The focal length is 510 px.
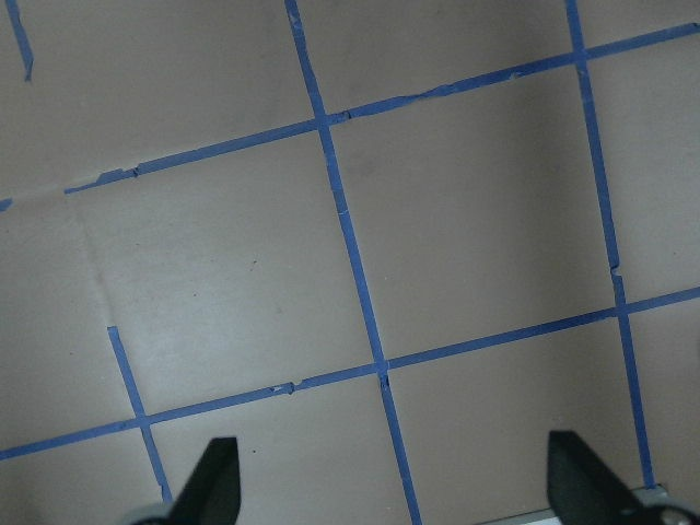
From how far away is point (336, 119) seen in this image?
0.46m

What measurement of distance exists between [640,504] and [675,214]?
1.457ft

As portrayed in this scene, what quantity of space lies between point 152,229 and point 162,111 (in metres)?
0.11

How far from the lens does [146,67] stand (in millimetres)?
452

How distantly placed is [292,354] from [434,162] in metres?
0.23

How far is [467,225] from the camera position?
18.70 inches

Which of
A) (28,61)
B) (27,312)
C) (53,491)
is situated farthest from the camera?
(53,491)

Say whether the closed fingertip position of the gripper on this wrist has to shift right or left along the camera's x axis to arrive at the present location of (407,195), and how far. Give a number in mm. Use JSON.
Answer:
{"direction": "right", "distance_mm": 39}

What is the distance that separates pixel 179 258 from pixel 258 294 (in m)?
0.08

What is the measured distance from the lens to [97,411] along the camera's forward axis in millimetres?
511

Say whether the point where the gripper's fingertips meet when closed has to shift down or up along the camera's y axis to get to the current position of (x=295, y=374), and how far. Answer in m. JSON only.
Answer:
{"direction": "down", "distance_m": 0.051}

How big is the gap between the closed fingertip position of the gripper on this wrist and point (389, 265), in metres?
0.33

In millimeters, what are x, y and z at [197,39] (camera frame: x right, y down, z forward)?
(-136, -198, 447)

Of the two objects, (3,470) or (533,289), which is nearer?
(533,289)

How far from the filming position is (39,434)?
51.6 centimetres

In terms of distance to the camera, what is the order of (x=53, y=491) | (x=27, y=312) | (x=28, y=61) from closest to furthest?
1. (x=28, y=61)
2. (x=27, y=312)
3. (x=53, y=491)

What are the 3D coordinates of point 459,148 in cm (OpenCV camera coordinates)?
(9.8, -10.6, 46.2)

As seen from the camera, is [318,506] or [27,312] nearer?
[27,312]

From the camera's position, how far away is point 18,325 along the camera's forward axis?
0.50 metres

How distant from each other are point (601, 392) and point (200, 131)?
1.510ft

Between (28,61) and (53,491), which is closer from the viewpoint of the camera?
(28,61)

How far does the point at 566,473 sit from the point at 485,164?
0.37 m

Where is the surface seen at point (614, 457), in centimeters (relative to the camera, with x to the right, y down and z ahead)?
(26.9, 19.8, 51.9)

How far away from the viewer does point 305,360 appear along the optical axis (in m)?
0.50

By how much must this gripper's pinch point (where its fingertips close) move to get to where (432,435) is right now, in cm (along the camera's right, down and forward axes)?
(7.0, 11.6, 35.4)

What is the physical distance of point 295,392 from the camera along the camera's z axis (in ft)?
1.66

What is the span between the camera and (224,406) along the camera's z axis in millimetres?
509
